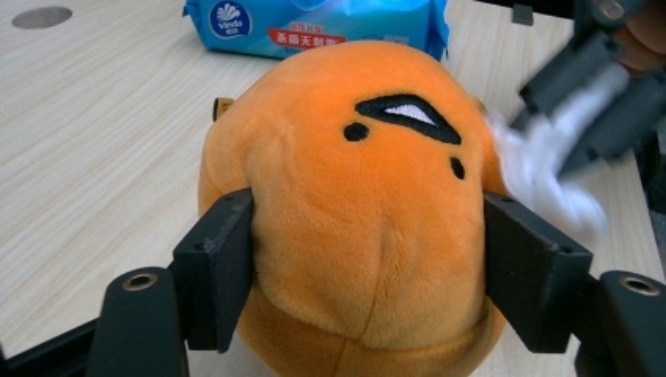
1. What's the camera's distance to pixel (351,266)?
About 2.8 inches.
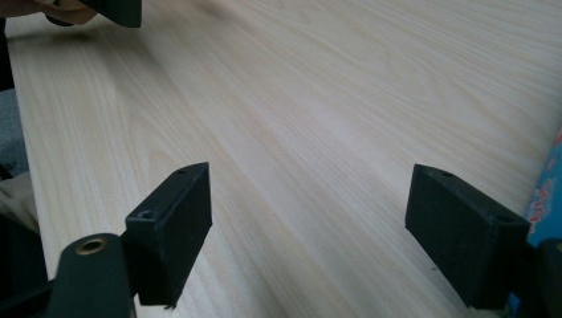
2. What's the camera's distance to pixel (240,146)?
About 6.9 inches.
